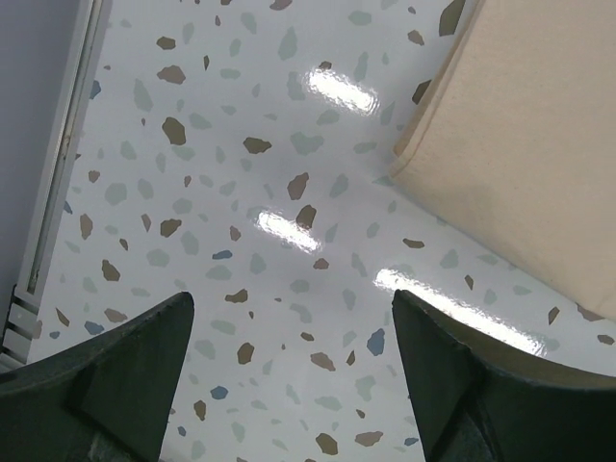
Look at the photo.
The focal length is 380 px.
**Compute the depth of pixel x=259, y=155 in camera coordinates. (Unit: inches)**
10.2 in

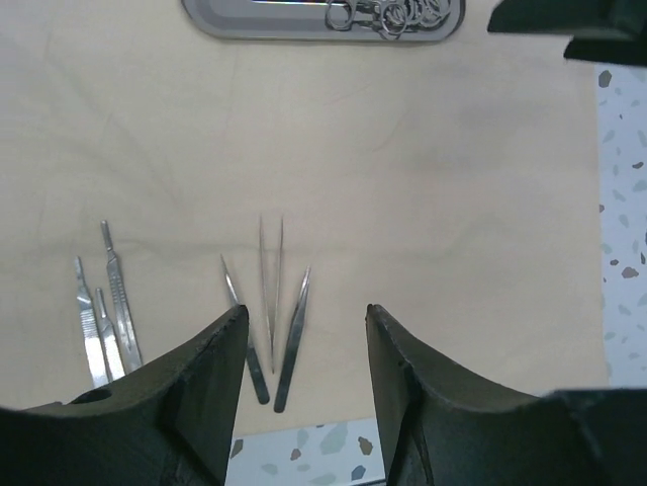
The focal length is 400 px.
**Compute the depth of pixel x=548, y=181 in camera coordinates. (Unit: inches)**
15.1 in

